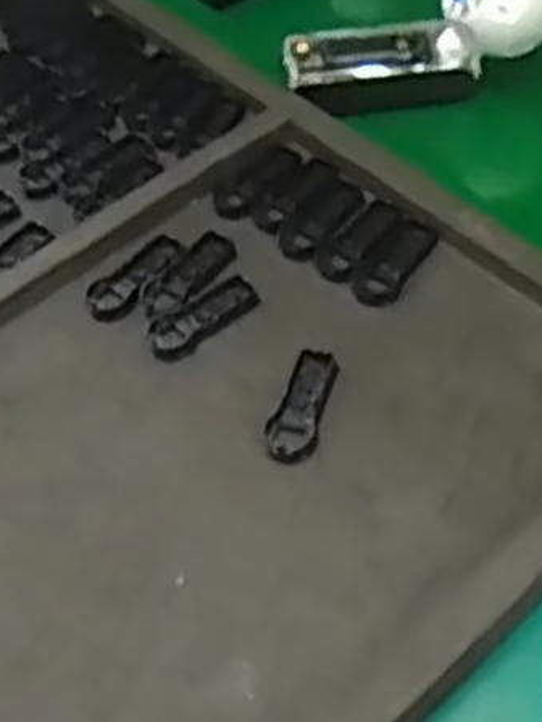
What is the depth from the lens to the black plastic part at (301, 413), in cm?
49.1
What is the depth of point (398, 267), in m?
0.547
